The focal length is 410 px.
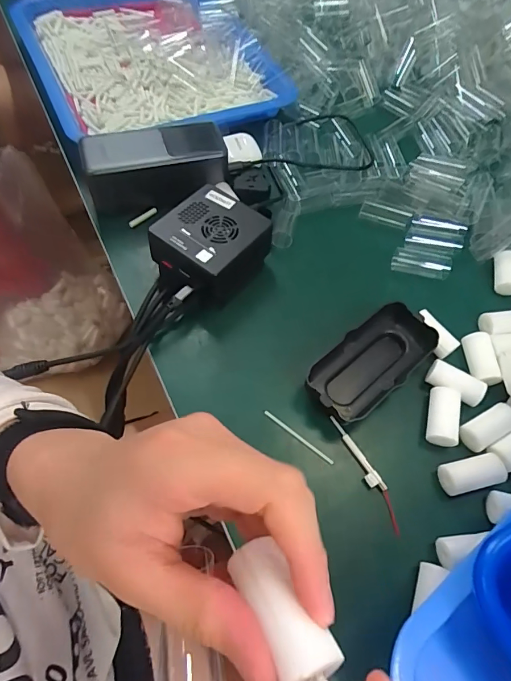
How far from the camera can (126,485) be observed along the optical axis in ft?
0.433

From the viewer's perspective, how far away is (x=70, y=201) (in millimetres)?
1281

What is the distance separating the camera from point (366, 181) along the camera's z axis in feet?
1.385

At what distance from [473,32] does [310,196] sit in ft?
1.266

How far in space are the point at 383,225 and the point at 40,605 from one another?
0.461 metres

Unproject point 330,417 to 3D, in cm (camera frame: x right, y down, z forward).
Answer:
(5.6, 5.7, 30.4)

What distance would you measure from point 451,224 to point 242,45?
0.323 meters

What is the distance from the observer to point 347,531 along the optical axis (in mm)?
271

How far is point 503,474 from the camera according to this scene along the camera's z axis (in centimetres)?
28.3

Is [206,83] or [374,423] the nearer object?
[374,423]

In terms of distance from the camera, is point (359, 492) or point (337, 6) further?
point (337, 6)

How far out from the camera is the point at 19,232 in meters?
1.004

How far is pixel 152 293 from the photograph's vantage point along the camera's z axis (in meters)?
0.346

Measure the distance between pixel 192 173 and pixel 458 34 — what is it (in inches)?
17.51

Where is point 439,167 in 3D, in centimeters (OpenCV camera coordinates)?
(18.5, -17.5, 41.2)

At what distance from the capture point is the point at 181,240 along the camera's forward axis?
12.57 inches

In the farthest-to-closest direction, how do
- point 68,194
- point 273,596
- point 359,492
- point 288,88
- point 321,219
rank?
point 68,194 > point 288,88 > point 321,219 > point 359,492 > point 273,596

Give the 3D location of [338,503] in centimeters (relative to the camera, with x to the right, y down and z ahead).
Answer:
(5.7, 11.2, 27.9)

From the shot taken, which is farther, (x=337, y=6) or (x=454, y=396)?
(x=337, y=6)

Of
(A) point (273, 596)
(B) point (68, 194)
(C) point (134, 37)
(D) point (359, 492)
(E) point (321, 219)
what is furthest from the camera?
(B) point (68, 194)

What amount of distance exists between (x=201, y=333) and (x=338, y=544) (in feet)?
0.621

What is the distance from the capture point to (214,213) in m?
0.336

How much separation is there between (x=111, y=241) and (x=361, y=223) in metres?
0.249
